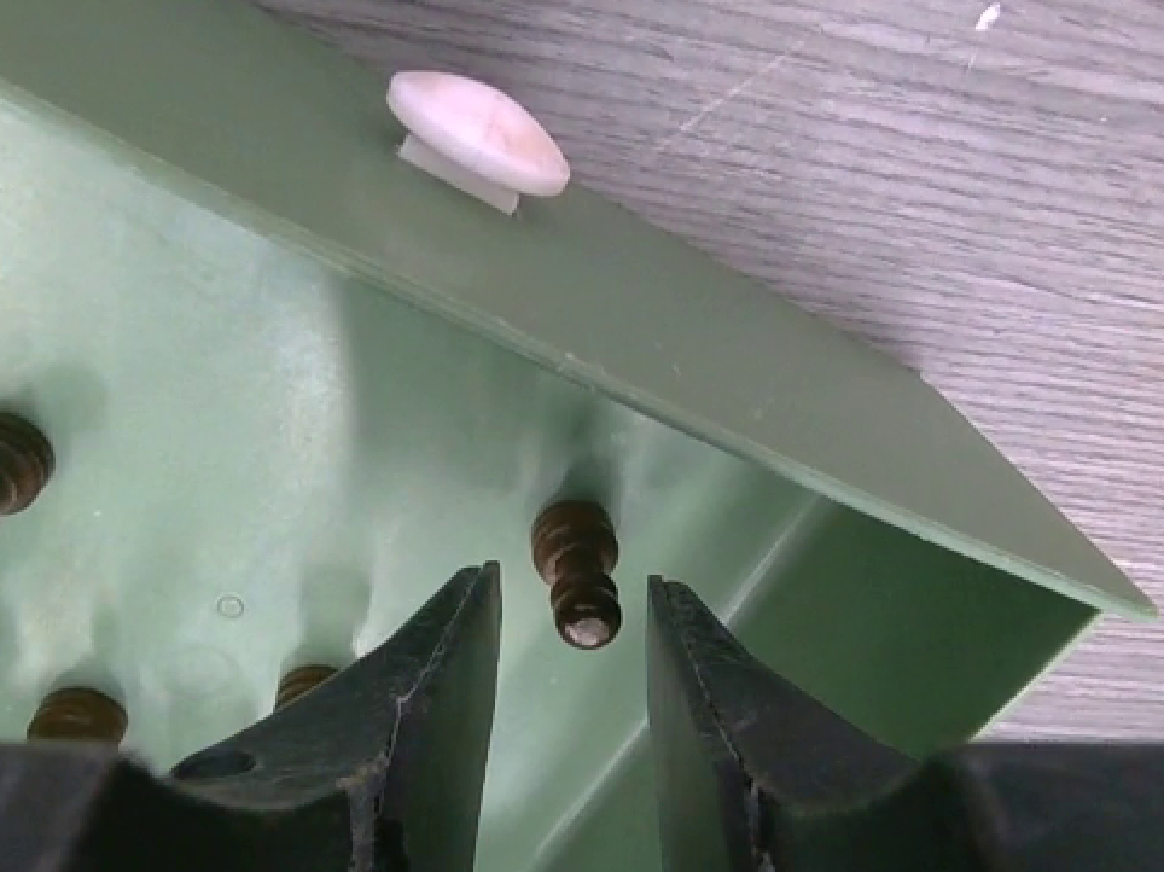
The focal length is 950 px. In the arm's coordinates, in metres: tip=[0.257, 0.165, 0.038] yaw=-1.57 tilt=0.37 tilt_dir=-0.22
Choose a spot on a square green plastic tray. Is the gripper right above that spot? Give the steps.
Square green plastic tray: pixel (117, 211)
Spot straight below the gripper: (563, 560)
Offset right in the image ≈ -0.064 m
Offset up in the image ≈ 0.056 m
Image right, in the arm's axes = (cos(yaw), sin(yaw)) = (cos(-1.57), sin(-1.57)) = (0.001, -1.000)
Image up, in the arm's axes = (-sin(yaw), cos(yaw)) = (1.000, 0.001)
Move = offset right × image right + offset up × image up = -0.064 × (0.001, -1.000) + 0.056 × (1.000, 0.001) = (0.056, 0.064) m
Goal = tip + move = (0.257, 0.165) + (0.056, 0.064) = (0.313, 0.229) m
Length of the move = √(0.056² + 0.064²) = 0.085 m
Lined up (within 0.02 m)? 0.085 ≥ 0.02, so no
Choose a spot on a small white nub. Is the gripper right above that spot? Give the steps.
Small white nub: pixel (476, 138)
Spot straight below the gripper: (563, 560)
Offset right in the image ≈ -0.010 m
Offset up in the image ≈ 0.072 m
Image right, in the arm's axes = (cos(yaw), sin(yaw)) = (cos(-1.57), sin(-1.57)) = (0.001, -1.000)
Image up, in the arm's axes = (-sin(yaw), cos(yaw)) = (1.000, 0.001)
Move = offset right × image right + offset up × image up = -0.010 × (0.001, -1.000) + 0.072 × (1.000, 0.001) = (0.072, 0.010) m
Goal = tip + move = (0.257, 0.165) + (0.072, 0.010) = (0.329, 0.175) m
Length of the move = √(0.072² + 0.010²) = 0.073 m
Lined up (within 0.02 m)? 0.073 ≥ 0.02, so no
